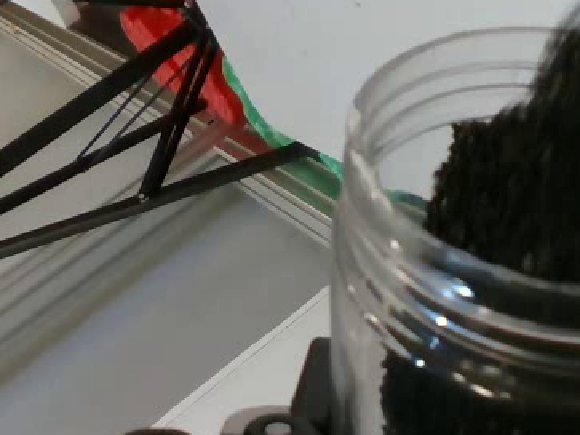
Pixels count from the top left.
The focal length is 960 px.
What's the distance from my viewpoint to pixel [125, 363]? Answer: approx. 101.7 cm
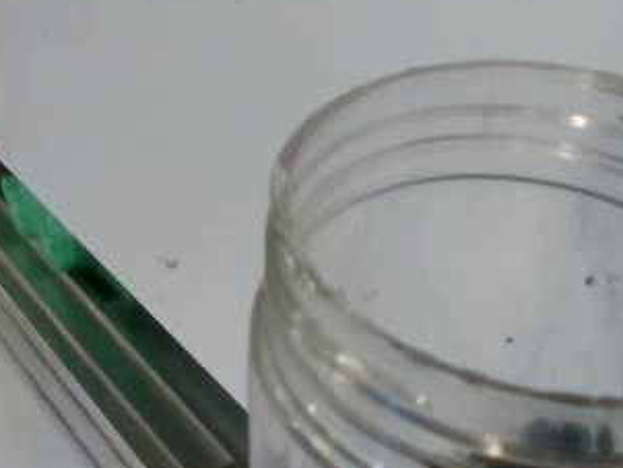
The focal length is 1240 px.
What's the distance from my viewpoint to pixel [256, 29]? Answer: approx. 46.2 cm
